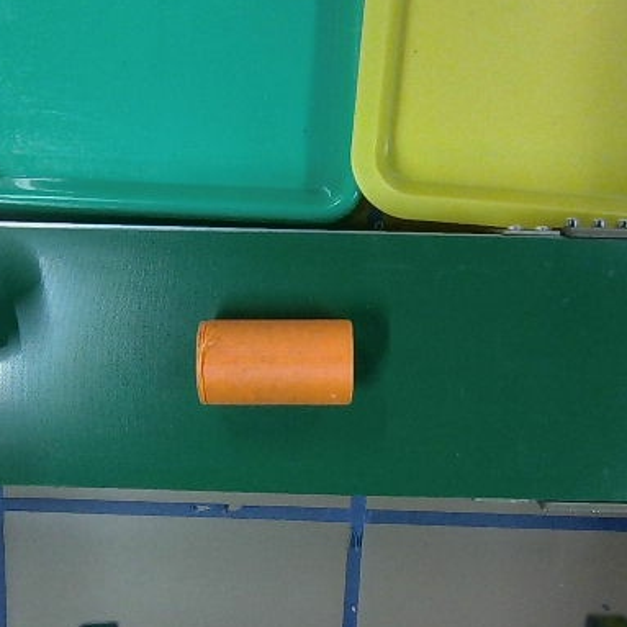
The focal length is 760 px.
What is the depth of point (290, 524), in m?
0.515
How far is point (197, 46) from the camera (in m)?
0.458
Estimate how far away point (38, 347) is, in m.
0.426
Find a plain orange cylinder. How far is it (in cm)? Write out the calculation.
Position in the image: (252, 362)
Edge pixels: (197, 362), (352, 362)
Size in pixels = 352 − 197 = 155 px
Physical size ≈ 7.8 cm
Depth = focal length × physical size / size in pixels = 760 × 7.8 / 155 = 38.2 cm
